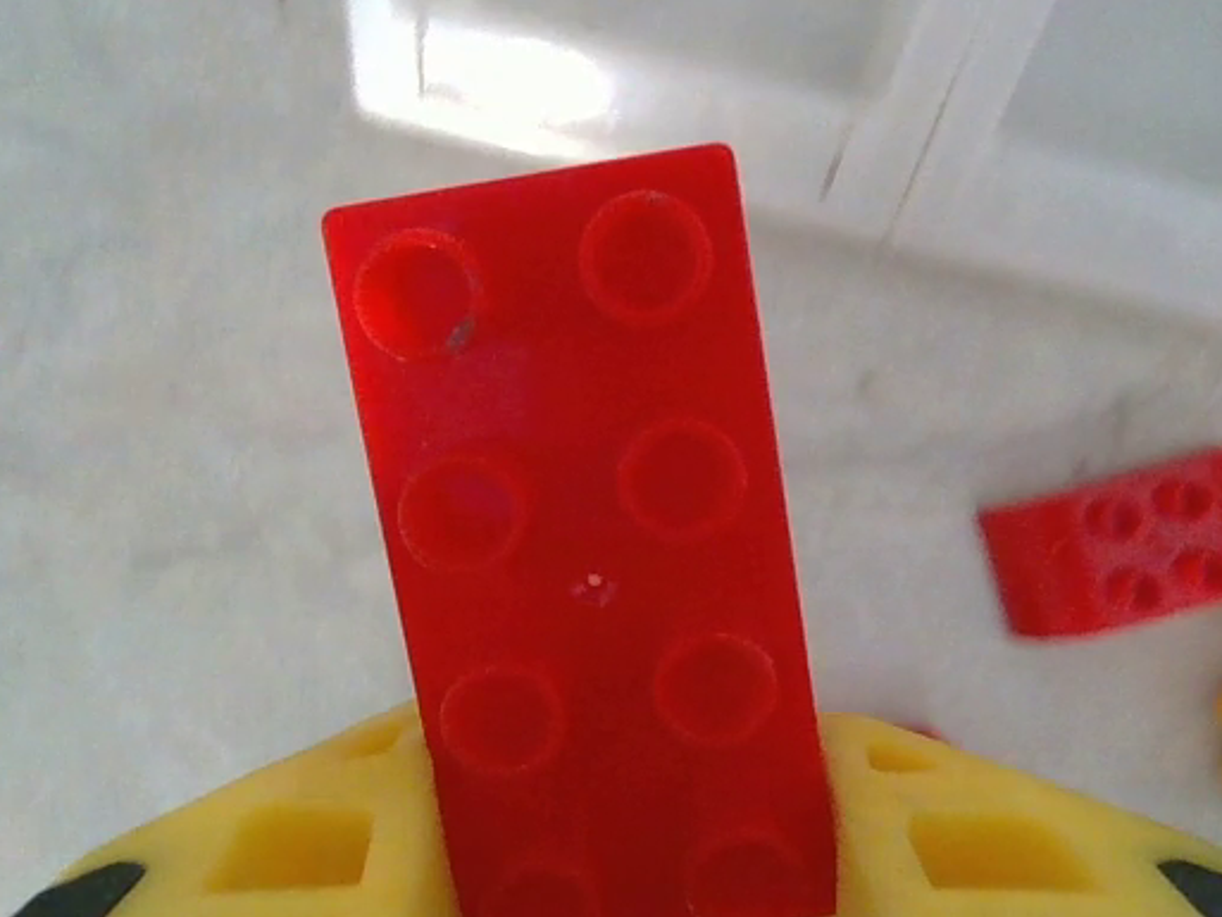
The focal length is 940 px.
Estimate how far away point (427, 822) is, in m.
0.070
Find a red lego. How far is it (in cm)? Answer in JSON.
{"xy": [551, 329], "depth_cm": 6.9}
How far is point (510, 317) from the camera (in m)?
0.069
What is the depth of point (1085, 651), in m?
0.224
